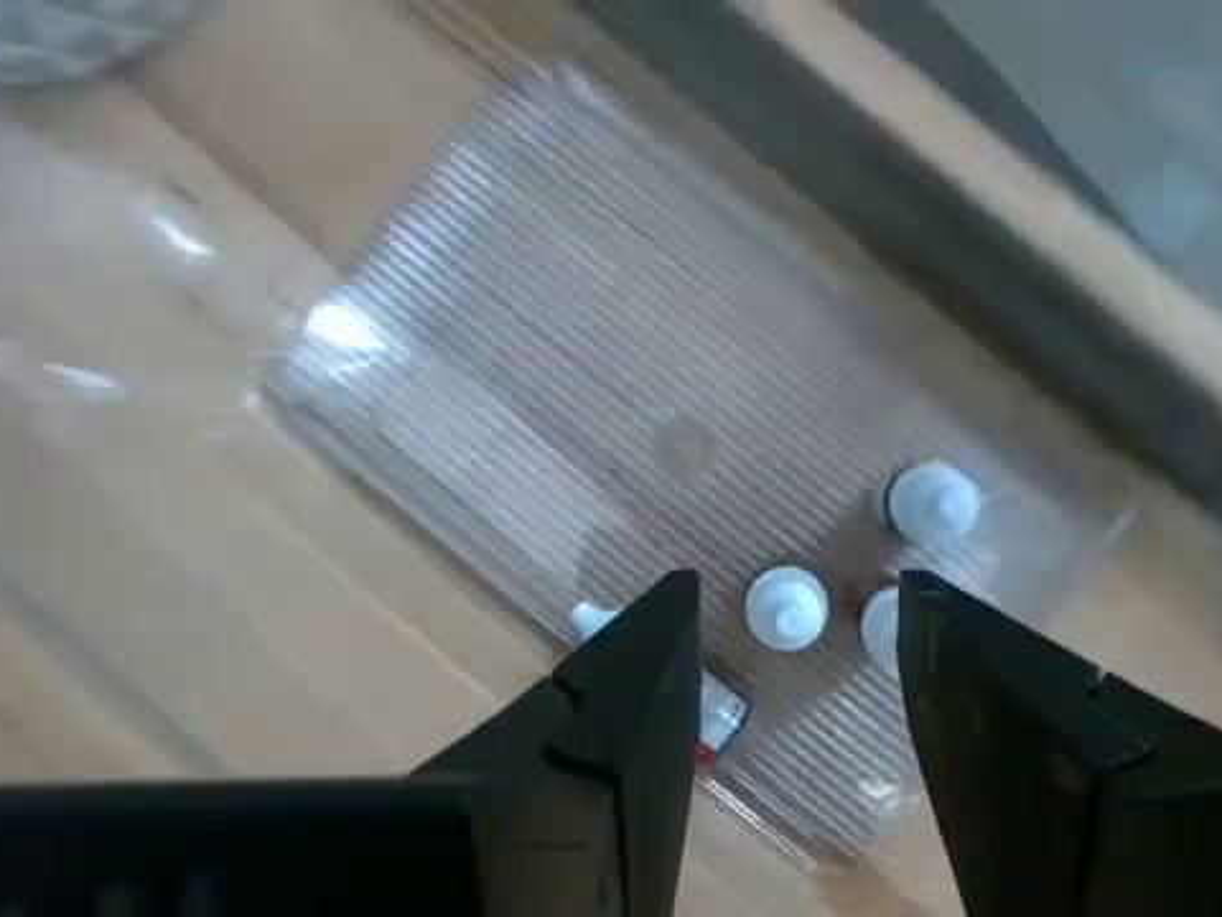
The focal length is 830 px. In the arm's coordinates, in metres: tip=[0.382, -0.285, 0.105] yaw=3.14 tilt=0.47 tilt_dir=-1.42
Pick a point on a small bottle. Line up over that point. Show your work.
Small bottle: pixel (785, 602)
Where the gripper would land: (794, 576)
Gap right in the image ≈ -0.002 m
Gap up in the image ≈ -0.006 m
Image right, in the arm's axes = (cos(yaw), sin(yaw)) = (cos(3.14), sin(3.14)) = (-1.000, 0.002)
Image up, in the arm's axes = (-sin(yaw), cos(yaw)) = (-0.002, -1.000)
Move = gap right × image right + gap up × image up = -0.002 × (-1.000, 0.002) + (-0.006) × (-0.002, -1.000) = (0.002, 0.006) m
New position = tip + move = (0.382, -0.285) + (0.002, 0.006) = (0.384, -0.279) m
Length of the move = √(0.002² + 0.006²) = 0.006 m
Lined up before the move (within 0.02 m)? 0.006 < 0.02, so yes
